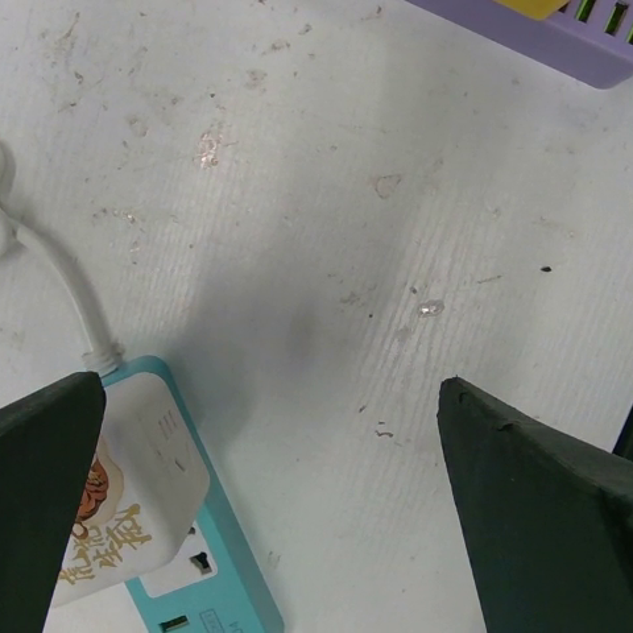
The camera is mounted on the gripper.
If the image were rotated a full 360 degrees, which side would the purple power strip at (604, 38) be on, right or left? Right.
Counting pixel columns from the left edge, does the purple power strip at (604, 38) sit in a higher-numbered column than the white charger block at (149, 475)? Yes.
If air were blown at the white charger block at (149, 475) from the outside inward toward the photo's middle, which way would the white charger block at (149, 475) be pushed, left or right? Right.
